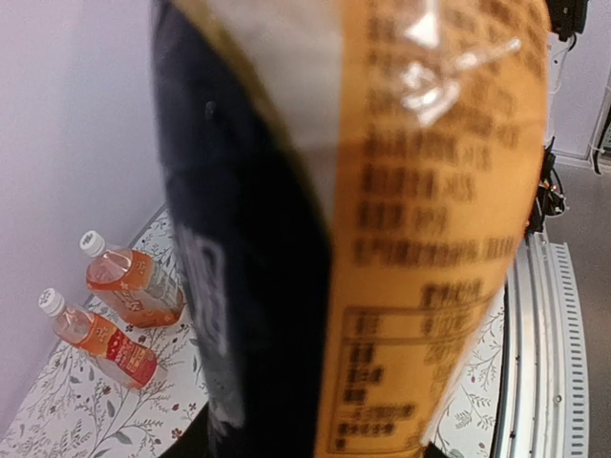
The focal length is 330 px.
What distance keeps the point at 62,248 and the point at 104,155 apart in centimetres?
20.5

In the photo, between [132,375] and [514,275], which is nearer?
[132,375]

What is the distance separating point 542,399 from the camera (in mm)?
292

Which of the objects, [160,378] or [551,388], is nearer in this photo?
[551,388]

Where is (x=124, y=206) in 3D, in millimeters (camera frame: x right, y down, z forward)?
(-387, -40, 637)

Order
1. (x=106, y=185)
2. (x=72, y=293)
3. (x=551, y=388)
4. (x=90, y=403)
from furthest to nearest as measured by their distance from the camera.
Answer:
(x=106, y=185) > (x=72, y=293) > (x=90, y=403) > (x=551, y=388)

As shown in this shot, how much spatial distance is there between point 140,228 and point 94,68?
369mm

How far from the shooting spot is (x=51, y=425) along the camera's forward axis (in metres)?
0.35

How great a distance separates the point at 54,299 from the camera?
293mm

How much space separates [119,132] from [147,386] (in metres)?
0.50

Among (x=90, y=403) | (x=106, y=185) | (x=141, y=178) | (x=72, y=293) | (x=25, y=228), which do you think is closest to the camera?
(x=90, y=403)

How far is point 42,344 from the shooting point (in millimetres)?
453

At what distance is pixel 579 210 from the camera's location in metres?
0.49

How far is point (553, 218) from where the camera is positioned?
1.623 ft

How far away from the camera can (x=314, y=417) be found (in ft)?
0.14

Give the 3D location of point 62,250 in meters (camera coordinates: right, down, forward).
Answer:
(-0.452, 0.048, 0.498)

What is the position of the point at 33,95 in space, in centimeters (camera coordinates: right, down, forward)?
(-46.0, -22.1, 39.5)

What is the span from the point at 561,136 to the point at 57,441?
3.899ft

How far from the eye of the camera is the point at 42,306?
28.4 centimetres

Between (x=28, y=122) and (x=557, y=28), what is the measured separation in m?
0.82

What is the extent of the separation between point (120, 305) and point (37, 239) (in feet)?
0.72

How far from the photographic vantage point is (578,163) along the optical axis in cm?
58.9
